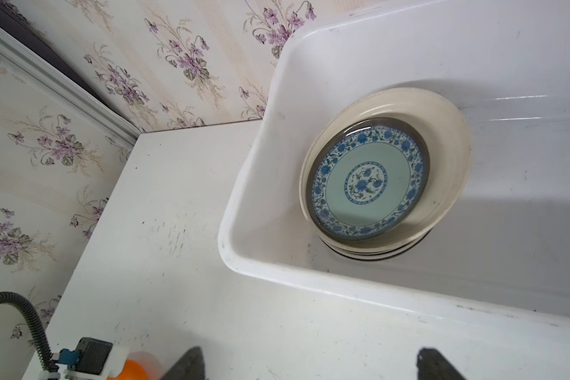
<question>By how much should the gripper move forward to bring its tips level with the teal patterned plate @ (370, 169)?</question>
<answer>268 mm</answer>
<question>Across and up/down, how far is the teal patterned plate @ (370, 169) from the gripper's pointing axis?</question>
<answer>81 mm right, 44 mm down</answer>
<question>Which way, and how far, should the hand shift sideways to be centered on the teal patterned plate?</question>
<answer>81 mm right</answer>
